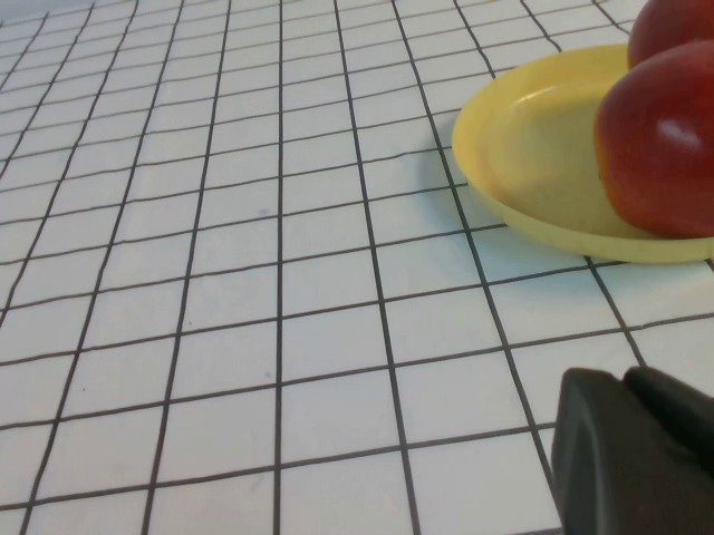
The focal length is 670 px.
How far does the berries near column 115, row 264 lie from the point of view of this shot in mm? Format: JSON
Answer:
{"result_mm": null}
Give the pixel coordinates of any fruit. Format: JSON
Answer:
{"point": [658, 139]}
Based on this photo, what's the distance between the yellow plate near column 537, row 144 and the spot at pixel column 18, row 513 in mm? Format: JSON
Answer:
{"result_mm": 311}
